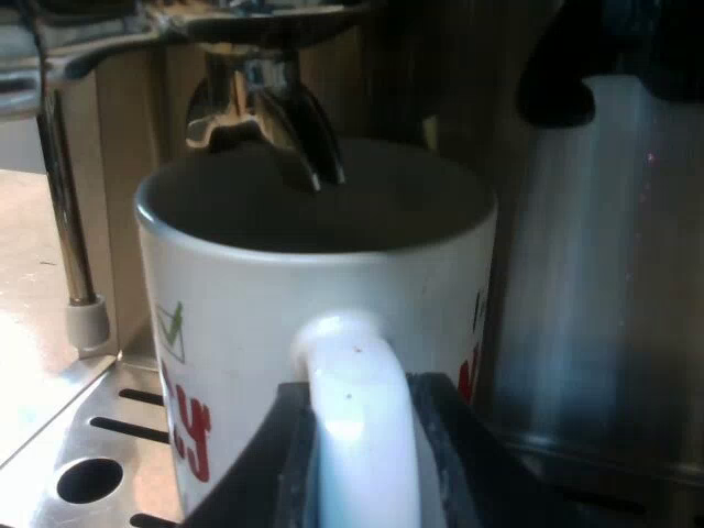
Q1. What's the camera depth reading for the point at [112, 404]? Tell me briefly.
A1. Close to 231 mm.

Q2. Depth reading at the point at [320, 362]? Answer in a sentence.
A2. I'd say 111 mm.

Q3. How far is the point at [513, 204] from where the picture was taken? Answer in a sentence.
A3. The depth is 186 mm.

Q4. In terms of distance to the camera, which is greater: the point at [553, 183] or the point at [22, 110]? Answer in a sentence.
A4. The point at [553, 183], it's more distant.

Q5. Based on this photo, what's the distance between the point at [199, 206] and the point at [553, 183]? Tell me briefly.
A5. About 94 mm apart.

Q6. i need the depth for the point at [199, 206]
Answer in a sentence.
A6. The camera is 143 mm from the point at [199, 206].

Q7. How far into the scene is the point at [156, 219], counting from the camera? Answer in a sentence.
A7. I'd estimate 131 mm.

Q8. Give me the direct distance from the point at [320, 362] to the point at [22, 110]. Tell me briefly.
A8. Around 64 mm, point to point.

